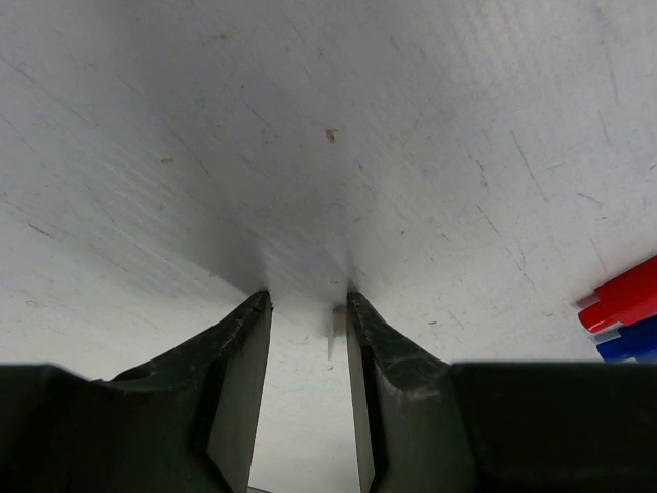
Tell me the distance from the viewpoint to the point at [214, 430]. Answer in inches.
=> Estimated at 3.1 inches.
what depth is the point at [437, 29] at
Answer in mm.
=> About 82 millimeters.
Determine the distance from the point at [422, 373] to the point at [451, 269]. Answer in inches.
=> Estimated: 2.9 inches.
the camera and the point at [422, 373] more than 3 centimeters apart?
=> yes
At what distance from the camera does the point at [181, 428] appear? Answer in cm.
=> The point at [181, 428] sits about 6.3 centimeters away.
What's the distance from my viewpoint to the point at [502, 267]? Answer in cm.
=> Somewhere near 13.8 centimeters.
